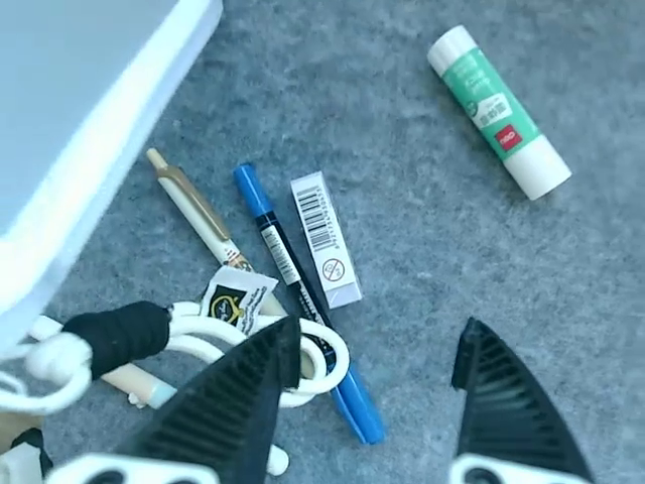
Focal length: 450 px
**Suppose the camera faces due south. Is the glue stick located at (498,112) on the east or west side of the blue pen located at (301,303)?**
west

**If you widened the canvas to add room next to the blue pen located at (301,303) on the side away from the glue stick located at (498,112), which edge would you extend, right or left?**
left

**Dragging the cream pen located at (201,217) to the left in the image: away from the centre or toward the centre?**
away from the centre

